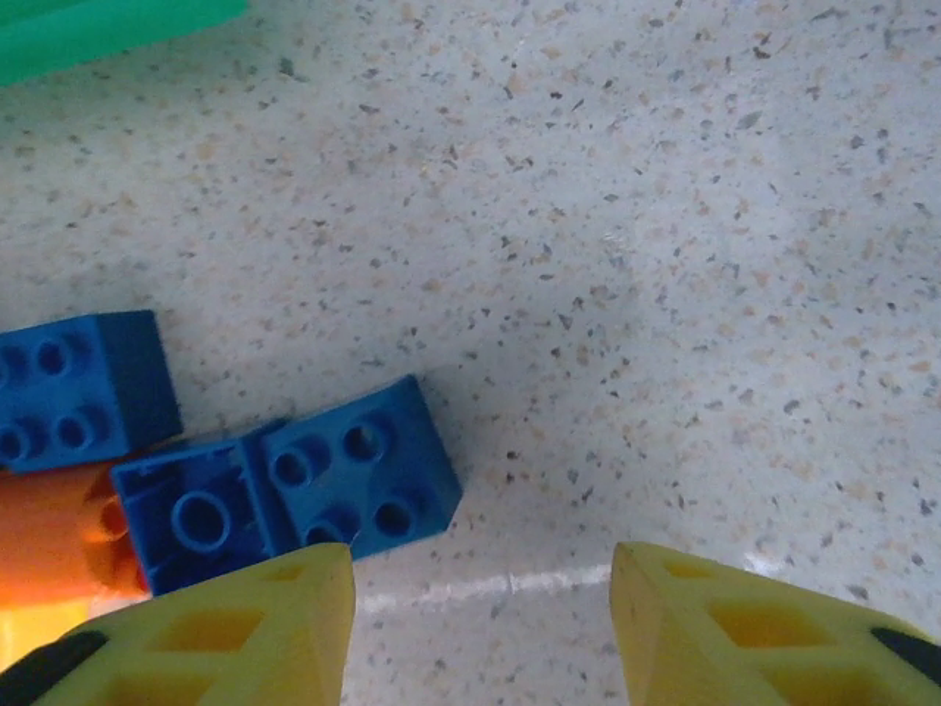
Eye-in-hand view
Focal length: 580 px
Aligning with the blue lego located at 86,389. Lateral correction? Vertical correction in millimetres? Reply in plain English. To aim the arm at the blue lego located at 86,389, jog it 85 millimeters left and 12 millimeters up.
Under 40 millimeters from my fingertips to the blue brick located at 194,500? no
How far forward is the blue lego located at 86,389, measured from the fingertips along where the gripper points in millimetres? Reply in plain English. The approach depth from the fingertips to the blue lego located at 86,389 is about 39 millimeters.
